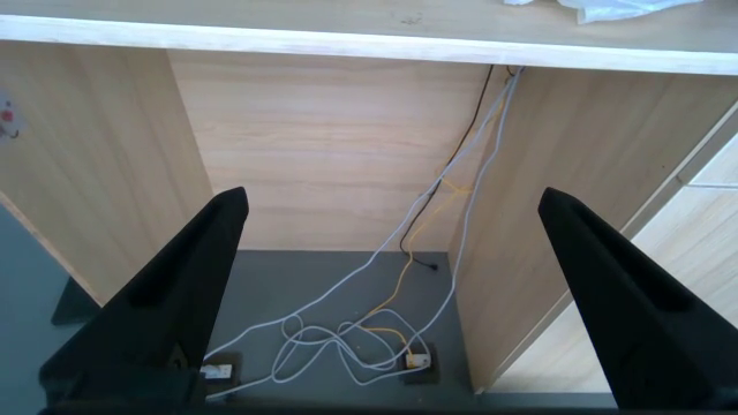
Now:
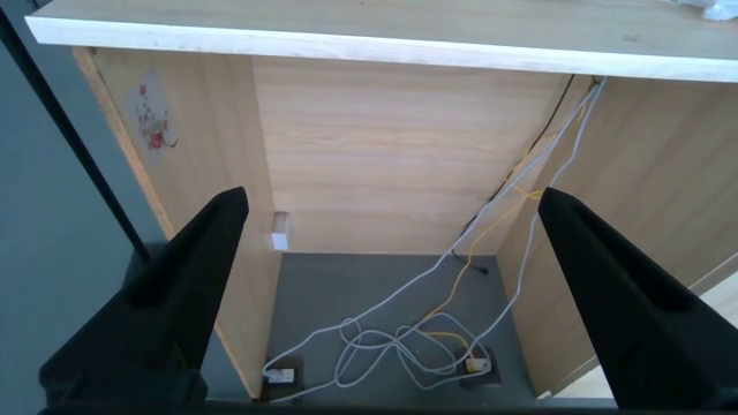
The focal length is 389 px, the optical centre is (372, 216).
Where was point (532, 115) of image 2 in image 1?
[458, 109]
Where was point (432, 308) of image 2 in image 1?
[377, 304]
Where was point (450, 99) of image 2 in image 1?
[372, 93]
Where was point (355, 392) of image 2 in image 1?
[291, 388]
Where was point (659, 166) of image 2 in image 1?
[558, 156]
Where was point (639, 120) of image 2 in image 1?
[545, 111]
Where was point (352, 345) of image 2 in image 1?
[292, 341]
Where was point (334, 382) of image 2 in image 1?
[271, 377]
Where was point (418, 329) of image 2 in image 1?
[360, 325]
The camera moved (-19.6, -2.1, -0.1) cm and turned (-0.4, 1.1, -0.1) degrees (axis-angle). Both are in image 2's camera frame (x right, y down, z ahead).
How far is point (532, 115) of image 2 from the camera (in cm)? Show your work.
In image 1: (458, 109)
Lens distortion: small
Corrected for the turn = (458, 109) rotated by (0.4, -1.1, 0.1) degrees = (451, 107)
Shift in x = 451 - 532 = -81 px
Pixels from centre = 451 - 372 = 79 px
Depth = (focal length * move right - pixels from centre * move ahead) / shift = (389 * (-19.6) - 79 * (-0.1)) / (-81) = (-7624.4 - (-7.9)) / (-81) = -7616.5 / (-81) = 94.0 cm
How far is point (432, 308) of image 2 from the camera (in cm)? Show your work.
In image 1: (377, 304)
Lens distortion: small
Corrected for the turn = (377, 304) rotated by (0.4, -1.1, 0.1) degrees = (369, 301)
Shift in x = 369 - 432 = -63 px
Pixels from centre = 369 - 372 = -3 px
Depth = (focal length * move right - pixels from centre * move ahead) / shift = (389 * (-19.6) - (-3) * (-0.1)) / (-63) = (-7624.4 - 0.3) / (-63) = -7624.7 / (-63) = 121.0 cm
